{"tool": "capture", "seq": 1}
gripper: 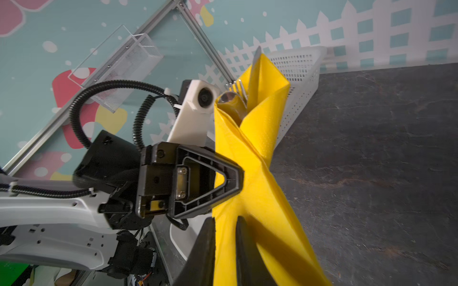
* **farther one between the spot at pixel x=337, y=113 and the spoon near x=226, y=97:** the spot at pixel x=337, y=113
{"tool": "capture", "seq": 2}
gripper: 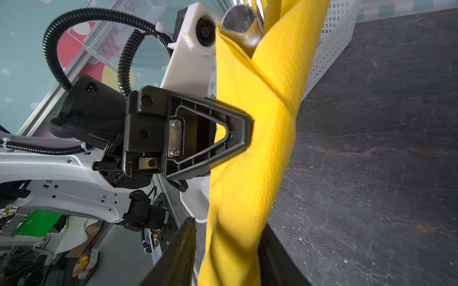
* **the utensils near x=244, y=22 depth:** 84 mm
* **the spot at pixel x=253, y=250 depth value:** 72 mm
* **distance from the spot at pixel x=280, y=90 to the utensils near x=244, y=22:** 43 mm
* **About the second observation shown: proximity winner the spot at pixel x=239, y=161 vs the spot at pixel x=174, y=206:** the spot at pixel x=239, y=161
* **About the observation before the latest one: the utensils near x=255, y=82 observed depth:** 132 mm
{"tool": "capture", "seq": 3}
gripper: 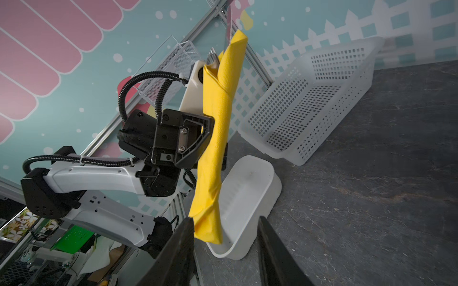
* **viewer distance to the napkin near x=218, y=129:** 142 mm
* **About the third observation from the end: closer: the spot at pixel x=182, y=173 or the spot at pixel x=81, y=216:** the spot at pixel x=182, y=173
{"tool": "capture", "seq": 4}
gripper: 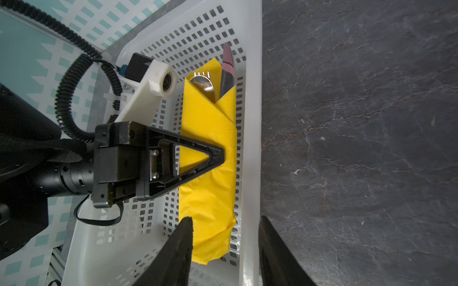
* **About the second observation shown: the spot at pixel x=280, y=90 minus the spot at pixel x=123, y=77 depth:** -89 mm
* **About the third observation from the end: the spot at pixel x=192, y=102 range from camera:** 109 mm
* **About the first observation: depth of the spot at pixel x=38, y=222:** 237 mm
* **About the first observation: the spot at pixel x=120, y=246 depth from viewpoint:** 408 mm
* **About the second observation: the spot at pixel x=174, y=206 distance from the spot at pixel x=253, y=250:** 528 mm
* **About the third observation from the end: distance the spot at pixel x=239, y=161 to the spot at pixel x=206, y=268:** 58 mm
